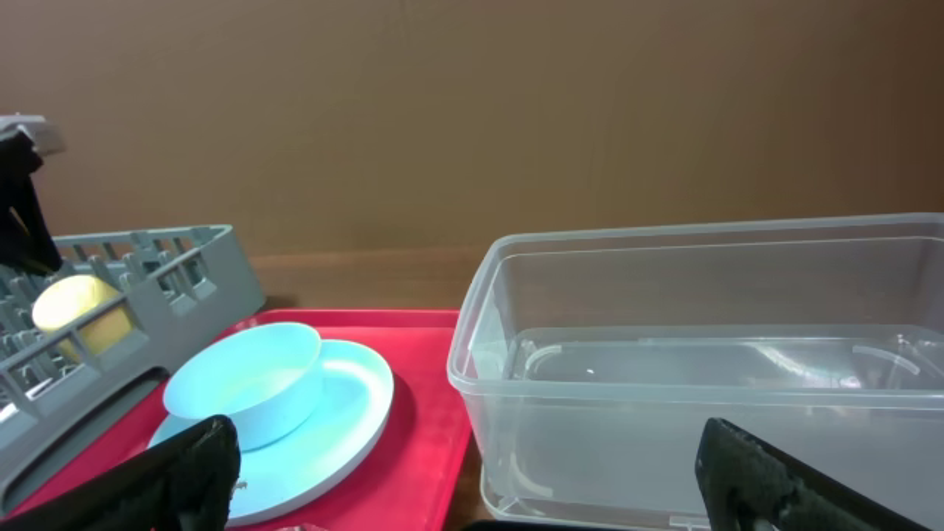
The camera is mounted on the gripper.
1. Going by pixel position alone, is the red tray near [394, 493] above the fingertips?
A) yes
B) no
B
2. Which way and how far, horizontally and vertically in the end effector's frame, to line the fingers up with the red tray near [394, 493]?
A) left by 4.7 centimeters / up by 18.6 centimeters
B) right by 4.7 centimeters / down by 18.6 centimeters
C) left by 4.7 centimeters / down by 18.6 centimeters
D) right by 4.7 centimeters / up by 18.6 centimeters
C
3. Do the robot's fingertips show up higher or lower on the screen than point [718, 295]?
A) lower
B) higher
A
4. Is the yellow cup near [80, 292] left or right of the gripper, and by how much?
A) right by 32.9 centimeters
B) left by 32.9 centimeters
B
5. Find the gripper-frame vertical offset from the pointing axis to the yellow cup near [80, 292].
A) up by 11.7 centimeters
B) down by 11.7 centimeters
B
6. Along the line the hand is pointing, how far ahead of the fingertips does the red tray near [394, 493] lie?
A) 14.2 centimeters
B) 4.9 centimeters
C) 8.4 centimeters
A
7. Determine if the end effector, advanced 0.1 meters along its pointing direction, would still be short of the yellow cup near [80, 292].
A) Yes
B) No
A
